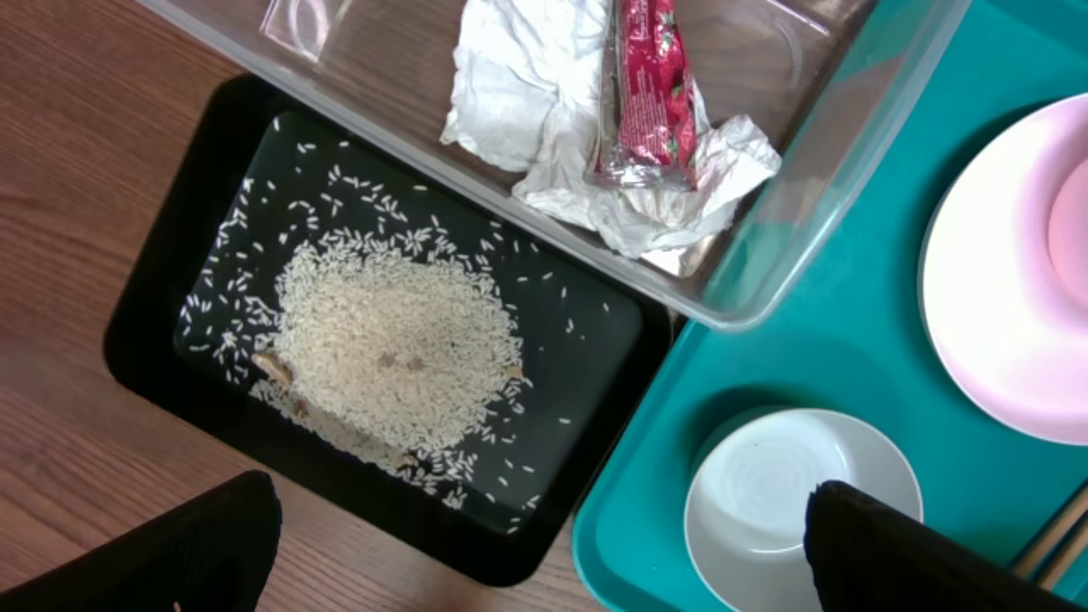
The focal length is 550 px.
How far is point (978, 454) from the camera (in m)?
0.32
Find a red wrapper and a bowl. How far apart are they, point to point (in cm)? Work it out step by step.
Red wrapper: at (643, 152), depth: about 25.9 cm
Bowl: at (803, 447), depth: about 32.2 cm
Difference across the image: about 18.8 cm
Depth difference = 32.2 - 25.9 = 6.3 cm
Straight-line distance = sqrt(difference across the image^2 + depth difference^2) = sqrt(18.8^2 + 6.3^2) = 19.8 cm
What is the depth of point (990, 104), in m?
0.30
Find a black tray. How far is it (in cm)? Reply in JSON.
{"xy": [493, 555], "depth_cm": 32.9}
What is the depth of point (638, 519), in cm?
33.6
